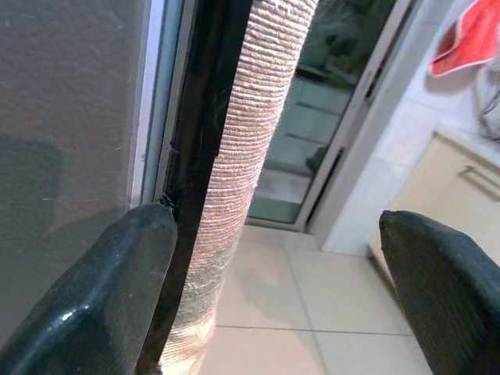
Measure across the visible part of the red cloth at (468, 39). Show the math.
True size ≈ 16.2 cm
Endpoints: (452, 26), (491, 58)
Apparent size = sqrt((491 - 452)^2 + (58 - 26)^2) = 50 px
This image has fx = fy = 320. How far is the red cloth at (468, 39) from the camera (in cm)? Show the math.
Depth = focal length * true size / apparent size = 320 * 16.2 / 50 = 103.7 cm
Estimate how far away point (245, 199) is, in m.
0.110
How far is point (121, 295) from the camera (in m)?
0.064
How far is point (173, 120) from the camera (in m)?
0.091
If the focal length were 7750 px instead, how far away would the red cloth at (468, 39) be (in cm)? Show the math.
Depth = focal length * true size / apparent size = 7750 * 16.2 / 50 = 2511.0 cm
